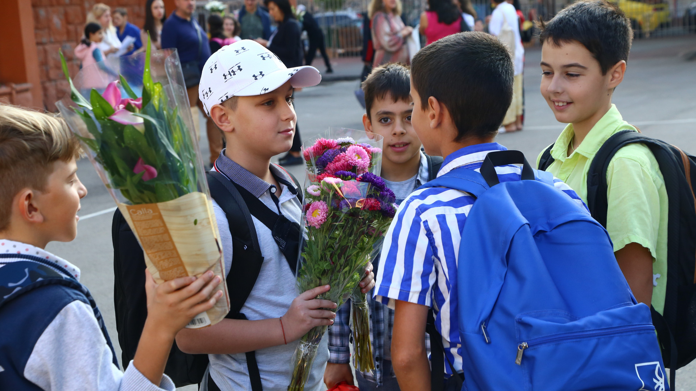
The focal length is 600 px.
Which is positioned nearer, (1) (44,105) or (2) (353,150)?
(2) (353,150)

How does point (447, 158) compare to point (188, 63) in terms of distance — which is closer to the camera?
point (447, 158)

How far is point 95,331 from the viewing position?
4.67ft

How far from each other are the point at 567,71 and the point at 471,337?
1398 mm

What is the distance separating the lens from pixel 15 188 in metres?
1.51

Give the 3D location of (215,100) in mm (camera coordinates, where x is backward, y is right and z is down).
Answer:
(-2119, -468, -338)

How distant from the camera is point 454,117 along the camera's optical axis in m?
1.79

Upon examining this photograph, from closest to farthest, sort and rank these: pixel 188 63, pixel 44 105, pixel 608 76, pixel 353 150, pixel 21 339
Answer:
pixel 21 339
pixel 353 150
pixel 608 76
pixel 188 63
pixel 44 105

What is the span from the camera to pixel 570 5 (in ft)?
8.21

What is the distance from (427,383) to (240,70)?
1.20m

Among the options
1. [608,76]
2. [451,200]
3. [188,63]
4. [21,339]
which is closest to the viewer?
[21,339]

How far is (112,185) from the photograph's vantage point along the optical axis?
1.34 meters

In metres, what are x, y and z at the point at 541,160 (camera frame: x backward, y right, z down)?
(-2.74, 0.89, -0.16)

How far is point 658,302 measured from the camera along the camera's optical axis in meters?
2.17

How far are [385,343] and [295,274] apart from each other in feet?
2.00

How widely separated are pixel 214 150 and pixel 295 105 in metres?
5.86

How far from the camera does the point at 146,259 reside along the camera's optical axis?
4.64 ft

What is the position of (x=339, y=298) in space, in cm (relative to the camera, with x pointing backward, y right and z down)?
(-201, -3, 35)

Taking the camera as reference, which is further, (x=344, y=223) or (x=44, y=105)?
(x=44, y=105)

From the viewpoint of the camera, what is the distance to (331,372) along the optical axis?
242 centimetres

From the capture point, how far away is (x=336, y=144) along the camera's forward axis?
2143 millimetres

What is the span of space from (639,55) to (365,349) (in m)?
21.3

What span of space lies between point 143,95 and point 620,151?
5.38 ft
